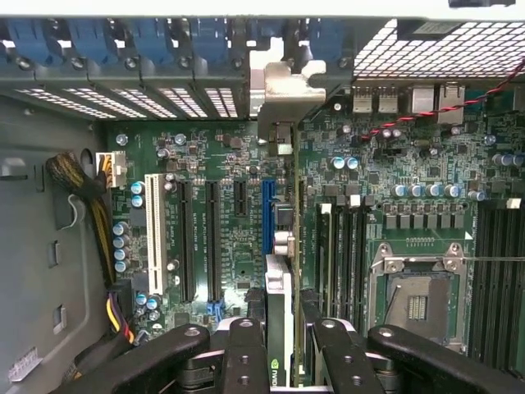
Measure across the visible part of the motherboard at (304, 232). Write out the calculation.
Real size ~ 28.2 cm
Edge pixels: (115, 238), (489, 227)
Size in the image = sqrt((489 - 115)**2 + (238 - 227)**2) = 374 px
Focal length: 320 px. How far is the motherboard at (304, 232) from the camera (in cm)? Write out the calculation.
Distance from the camera = focal length * real size / size in the image = 320 * 28.2 / 374 = 24.1 cm
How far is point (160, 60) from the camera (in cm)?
12.0
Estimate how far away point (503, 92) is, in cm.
22.6
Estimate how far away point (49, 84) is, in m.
0.130
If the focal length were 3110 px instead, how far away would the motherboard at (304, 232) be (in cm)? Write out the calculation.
Distance from the camera = focal length * real size / size in the image = 3110 * 28.2 / 374 = 234.5 cm
